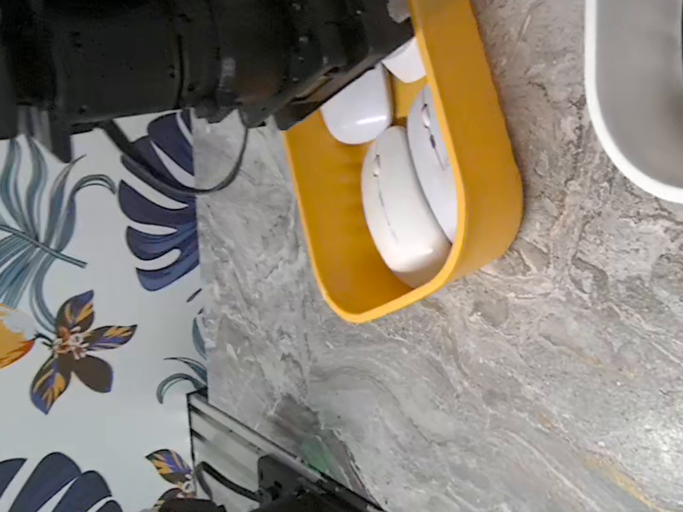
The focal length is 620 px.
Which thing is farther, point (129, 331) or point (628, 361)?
point (129, 331)

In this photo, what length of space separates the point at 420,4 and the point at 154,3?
136 mm

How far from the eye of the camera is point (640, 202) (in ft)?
0.95

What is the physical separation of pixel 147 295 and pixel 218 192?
178 millimetres

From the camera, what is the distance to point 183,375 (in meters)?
0.86

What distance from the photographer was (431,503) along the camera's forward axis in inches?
18.26

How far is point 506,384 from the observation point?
38.6cm

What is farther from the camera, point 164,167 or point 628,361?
point 164,167

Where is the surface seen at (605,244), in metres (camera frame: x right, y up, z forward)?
(0.143, 0.006, 0.313)

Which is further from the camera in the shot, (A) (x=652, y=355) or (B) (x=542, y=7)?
(B) (x=542, y=7)

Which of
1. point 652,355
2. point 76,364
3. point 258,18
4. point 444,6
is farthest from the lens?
point 76,364

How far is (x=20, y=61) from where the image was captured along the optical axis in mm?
282

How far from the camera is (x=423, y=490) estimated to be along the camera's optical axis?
1.536 ft

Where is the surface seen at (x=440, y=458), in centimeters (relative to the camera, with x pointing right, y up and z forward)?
(7.4, -13.5, 44.9)

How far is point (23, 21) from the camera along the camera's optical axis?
10.95 inches

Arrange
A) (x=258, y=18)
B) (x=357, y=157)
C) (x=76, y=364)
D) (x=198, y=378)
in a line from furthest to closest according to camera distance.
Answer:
(x=198, y=378) > (x=76, y=364) > (x=357, y=157) > (x=258, y=18)

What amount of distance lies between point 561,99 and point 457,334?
0.17 metres

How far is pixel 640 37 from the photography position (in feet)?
0.81

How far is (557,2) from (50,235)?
62.9cm

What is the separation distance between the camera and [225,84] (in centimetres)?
32.5

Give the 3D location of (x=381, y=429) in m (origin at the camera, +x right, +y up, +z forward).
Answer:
(0.036, -0.127, 0.506)

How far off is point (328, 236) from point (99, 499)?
52.2cm

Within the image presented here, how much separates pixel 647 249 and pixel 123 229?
655 millimetres
